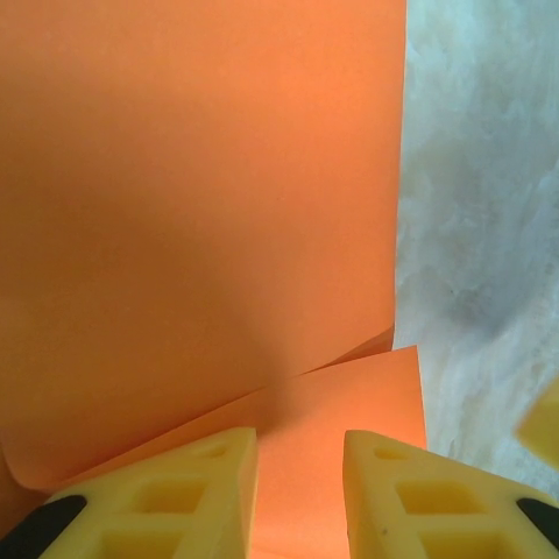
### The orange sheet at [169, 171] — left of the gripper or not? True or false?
true

